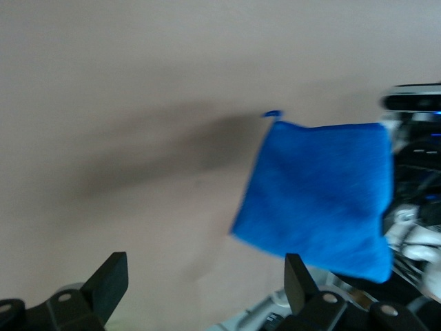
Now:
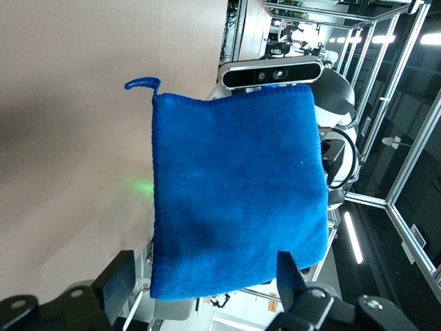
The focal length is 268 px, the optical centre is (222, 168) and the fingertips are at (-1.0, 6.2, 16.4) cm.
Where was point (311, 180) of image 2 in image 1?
[360, 201]
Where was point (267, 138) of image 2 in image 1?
[335, 161]
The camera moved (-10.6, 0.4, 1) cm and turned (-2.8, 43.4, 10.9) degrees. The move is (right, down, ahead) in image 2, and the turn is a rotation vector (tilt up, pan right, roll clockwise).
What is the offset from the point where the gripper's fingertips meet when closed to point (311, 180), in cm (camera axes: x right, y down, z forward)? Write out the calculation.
Match in image 1: (360, 201)
Lens distortion: small
Corrected for the turn = (360, 201) rotated by (2.8, -43.4, -10.9) degrees = (148, 180)
Shift in x = 148 - 311 = -163 px
Pixels from centre = 148 - 222 = -74 px
Depth = (focal length * move right - pixels from centre * move ahead) / shift = (268 * (-10.6) - (-74) * 1) / (-163) = (-2840.8 - (-74)) / (-163) = -2766.8 / (-163) = 17.0 cm
Right of the camera = (x - centre x) * depth / focal length = (311 - 222) * 17.0 / 268 = 5.6 cm
Down from the camera = (y - centre y) * depth / focal length = (180 - 168) * 17.0 / 268 = 0.8 cm
Offset = (right, down, depth) - fingertips = (5.6, 0.8, 17.0) - (-1.0, 6.2, 16.4) = (6.6, -5.4, 0.6) cm
Between the fingers? no
